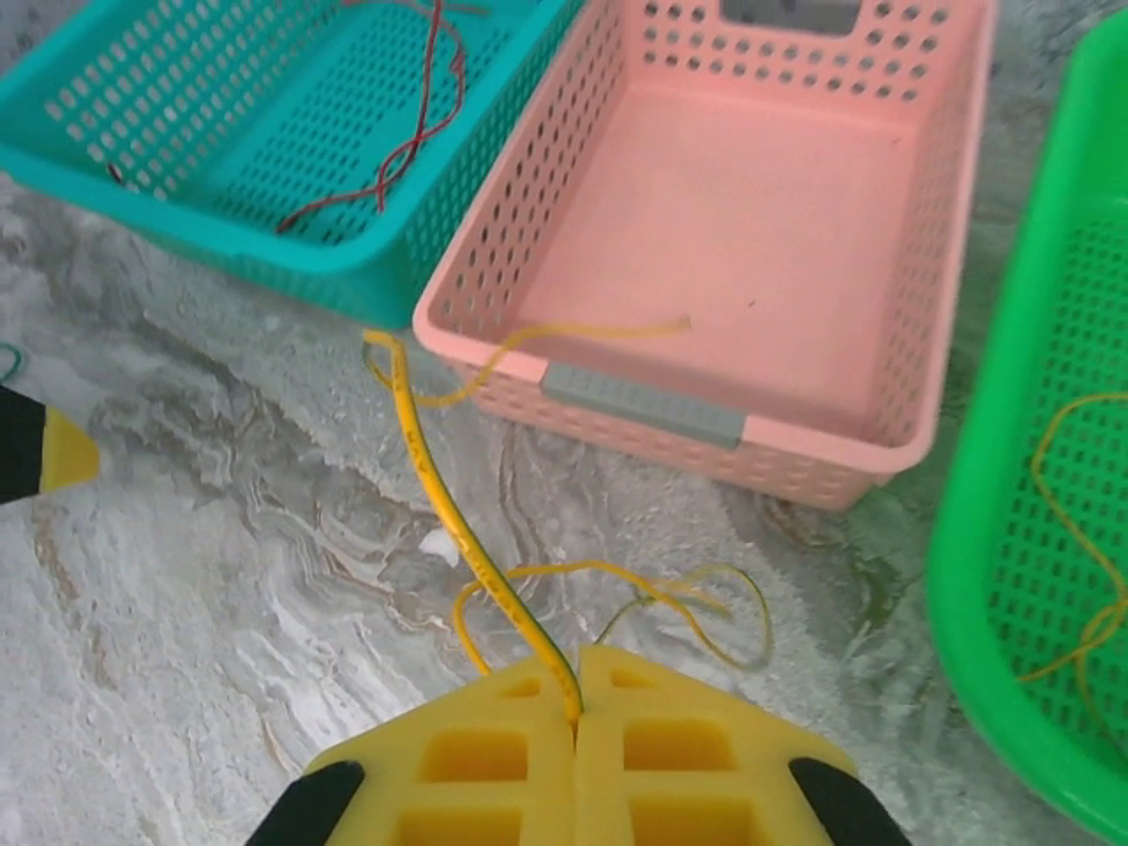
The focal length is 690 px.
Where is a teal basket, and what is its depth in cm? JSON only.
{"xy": [194, 122], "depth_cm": 44.3}
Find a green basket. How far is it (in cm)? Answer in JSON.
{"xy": [1016, 591], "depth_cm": 29.1}
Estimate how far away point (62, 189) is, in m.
0.319
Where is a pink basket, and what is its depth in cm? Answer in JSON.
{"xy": [758, 184], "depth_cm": 41.3}
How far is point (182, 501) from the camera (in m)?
0.355
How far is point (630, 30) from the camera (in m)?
0.433
